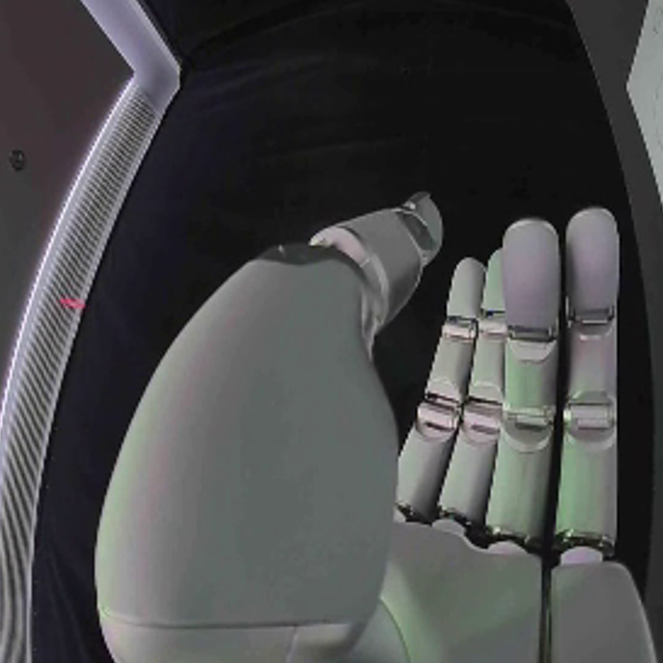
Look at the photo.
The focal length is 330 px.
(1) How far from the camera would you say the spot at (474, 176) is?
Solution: 67.7 centimeters
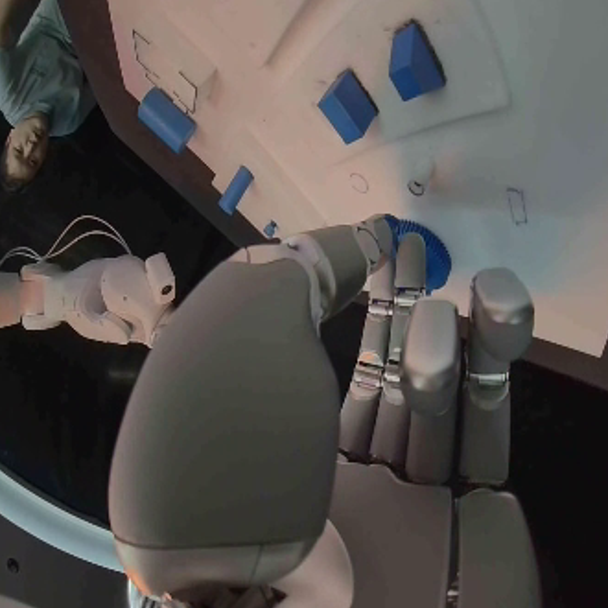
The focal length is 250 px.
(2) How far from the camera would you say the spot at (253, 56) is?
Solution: 11.5 centimeters
